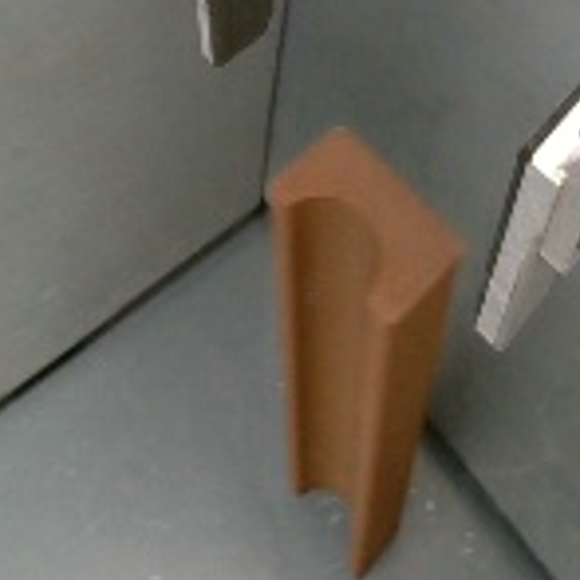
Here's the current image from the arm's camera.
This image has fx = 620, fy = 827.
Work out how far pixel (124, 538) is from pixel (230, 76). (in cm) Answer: 18.9 centimeters
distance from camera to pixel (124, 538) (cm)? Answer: 28.2 centimeters
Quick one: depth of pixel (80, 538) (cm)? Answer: 28.3 centimeters
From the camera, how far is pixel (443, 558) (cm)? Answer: 27.2 centimeters
